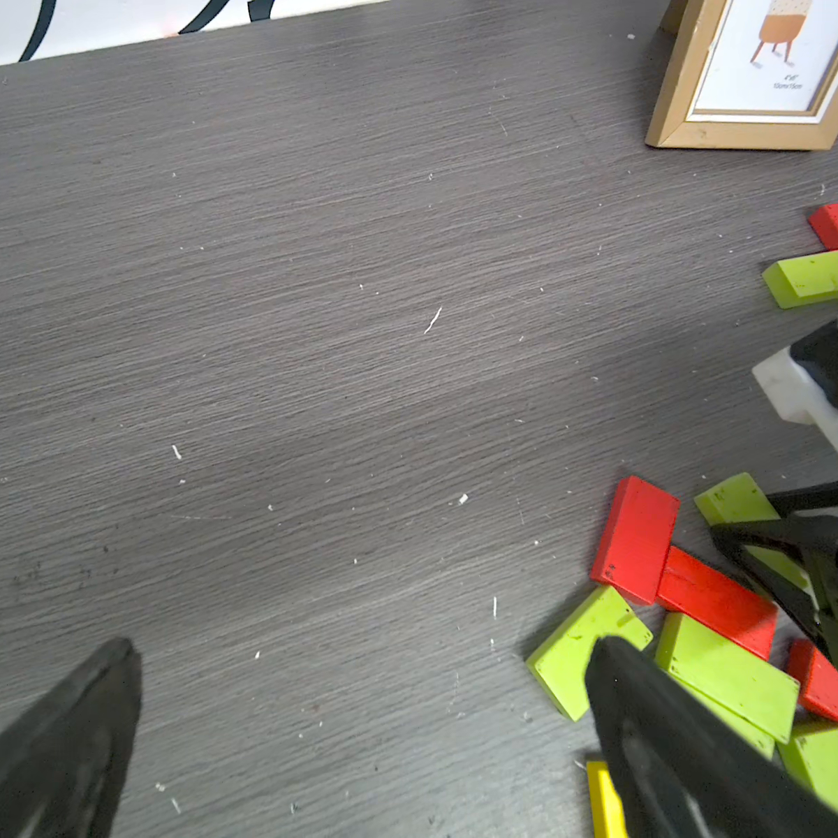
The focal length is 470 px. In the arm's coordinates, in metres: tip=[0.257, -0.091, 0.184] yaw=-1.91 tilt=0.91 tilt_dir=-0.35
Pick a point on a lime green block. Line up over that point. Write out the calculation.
Lime green block: at (603, 615)
Going straight down, the gripper lands at: (354, 648)
Error right in the image ≈ 0.129 m
Error up in the image ≈ 0.015 m
Image right, in the arm's axes = (cos(yaw), sin(yaw)) = (cos(-1.91), sin(-1.91)) = (-0.333, -0.943)
Image up, in the arm's axes = (-sin(yaw), cos(yaw)) = (0.943, -0.333)
Move = error right · image right + error up · image up = 0.129 · (-0.333, -0.943) + 0.015 · (0.943, -0.333) = (-0.029, -0.127) m
Target = tip + move = (0.257, -0.091) + (-0.029, -0.127) = (0.228, -0.218) m
Distance to move = √((-0.029)² + (-0.127)²) = 0.130 m
Already lined up (within 0.02 m)? 0.130 ≥ 0.02, so no
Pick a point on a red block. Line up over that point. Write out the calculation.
Red block: at (700, 591)
Going straight down, the gripper lands at: (354, 648)
Error right in the image ≈ 0.185 m
Error up in the image ≈ 0.026 m
Image right, in the arm's axes = (cos(yaw), sin(yaw)) = (cos(-1.91), sin(-1.91)) = (-0.333, -0.943)
Image up, in the arm's axes = (-sin(yaw), cos(yaw)) = (0.943, -0.333)
Move = error right · image right + error up · image up = 0.185 · (-0.333, -0.943) + 0.026 · (0.943, -0.333) = (-0.037, -0.183) m
Target = tip + move = (0.257, -0.091) + (-0.037, -0.183) = (0.220, -0.274) m
Distance to move = √((-0.037)² + (-0.183)²) = 0.187 m
Already lined up (within 0.02 m)? 0.187 ≥ 0.02, so no
